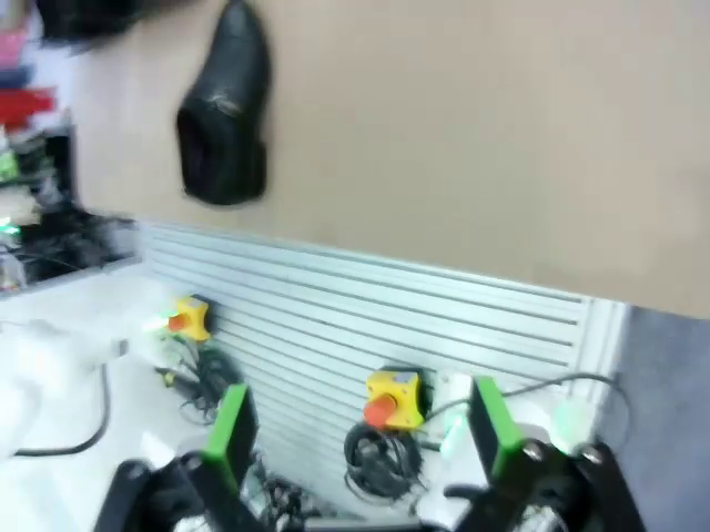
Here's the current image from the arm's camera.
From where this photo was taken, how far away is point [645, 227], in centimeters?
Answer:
~28.6 centimeters.
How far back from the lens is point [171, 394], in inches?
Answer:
~43.0 inches.
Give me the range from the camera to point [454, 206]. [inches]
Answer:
~14.9 inches.
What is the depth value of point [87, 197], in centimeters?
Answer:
~81.6 centimeters.
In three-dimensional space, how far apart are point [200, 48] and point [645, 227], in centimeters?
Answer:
~60.6 centimeters.
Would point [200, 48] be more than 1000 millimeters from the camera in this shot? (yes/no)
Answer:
No.
